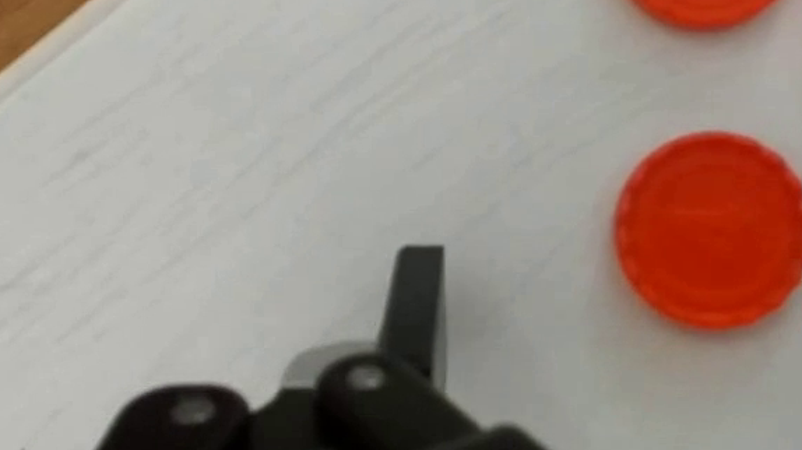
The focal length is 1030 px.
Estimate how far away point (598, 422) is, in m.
0.167
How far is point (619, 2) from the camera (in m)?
0.169
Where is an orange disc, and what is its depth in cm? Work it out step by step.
Location: (714, 208)
Opposite edges: (713, 133), (713, 329)
Apparent span = 329 − 133 = 196 px
Actual span ≈ 3.1 cm
Depth = focal length × actual span ÷ apparent span = 1030 × 3.1 ÷ 196 = 16.3 cm
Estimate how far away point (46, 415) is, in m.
0.167
